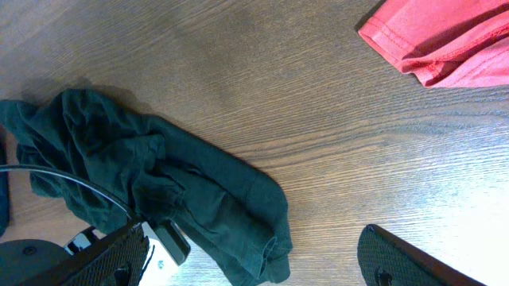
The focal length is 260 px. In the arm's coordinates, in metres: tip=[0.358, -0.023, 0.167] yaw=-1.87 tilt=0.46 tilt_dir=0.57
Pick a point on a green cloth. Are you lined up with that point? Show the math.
Green cloth: at (184, 183)
Going straight down, the gripper lands at: (315, 155)
Offset right in the image ≈ -0.148 m
Offset up in the image ≈ -0.042 m
Image right, in the arm's axes = (cos(yaw), sin(yaw)) = (cos(-1.87), sin(-1.87)) = (-0.295, -0.956)
Image up, in the arm's axes = (-sin(yaw), cos(yaw)) = (0.956, -0.295)
Move = offset right * image right + offset up * image up = -0.148 * (-0.295, -0.956) + (-0.042) * (0.956, -0.295) = (0.004, 0.154) m
Goal = tip + move = (0.358, -0.023) + (0.004, 0.154) = (0.362, 0.131) m
Distance to move = sqrt(0.004^2 + 0.154^2) = 0.154 m
Lined up (within 0.02 m)? 0.154 >= 0.02, so no
